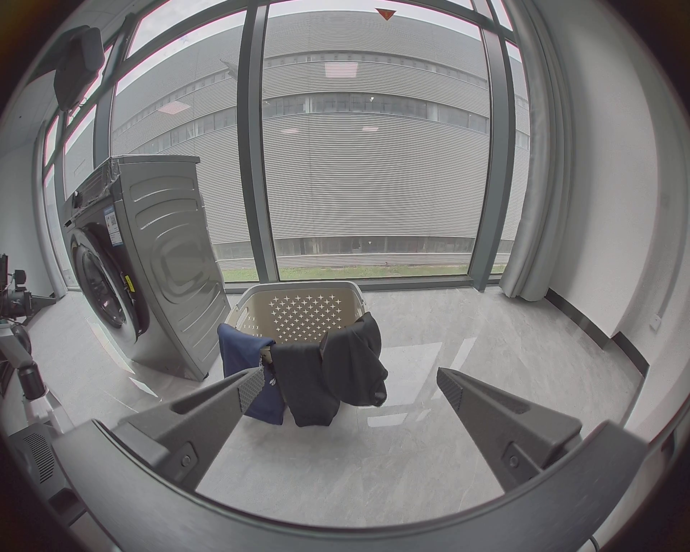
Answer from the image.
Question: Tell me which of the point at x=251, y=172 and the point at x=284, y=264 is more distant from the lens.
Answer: the point at x=284, y=264

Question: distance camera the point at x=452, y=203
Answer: 1070 millimetres

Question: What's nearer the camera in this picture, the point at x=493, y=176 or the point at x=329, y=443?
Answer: the point at x=329, y=443

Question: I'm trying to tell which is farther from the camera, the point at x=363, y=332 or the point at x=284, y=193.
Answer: the point at x=284, y=193

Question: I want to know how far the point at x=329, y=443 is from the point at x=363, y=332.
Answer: 392 millimetres

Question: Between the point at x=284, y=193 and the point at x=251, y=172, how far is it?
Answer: 242 millimetres

